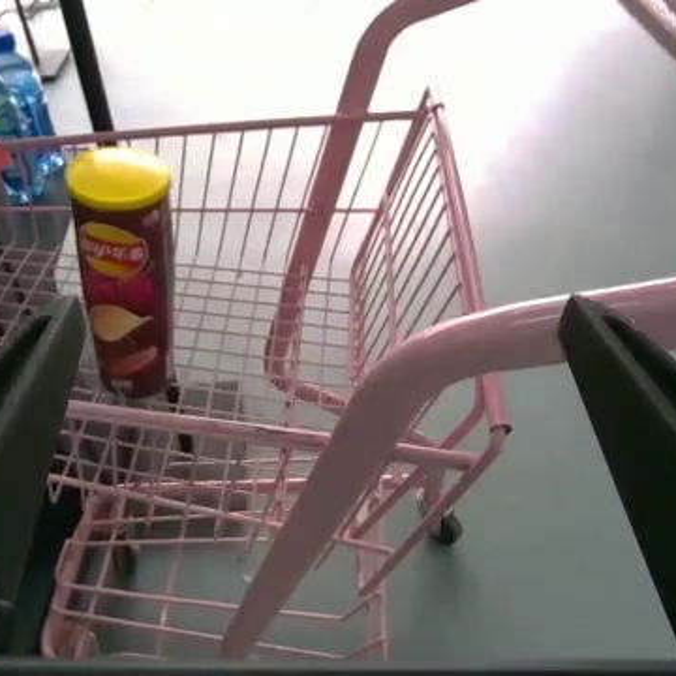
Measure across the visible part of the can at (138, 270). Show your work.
True size: about 6.3 cm
Endpoints: (81, 274), (171, 269)
Size in the image = sqrt((171 - 81)^2 + (274 - 269)^2) = 90 px
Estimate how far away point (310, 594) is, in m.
0.947
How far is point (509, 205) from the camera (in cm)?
166.3
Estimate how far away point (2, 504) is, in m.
0.090
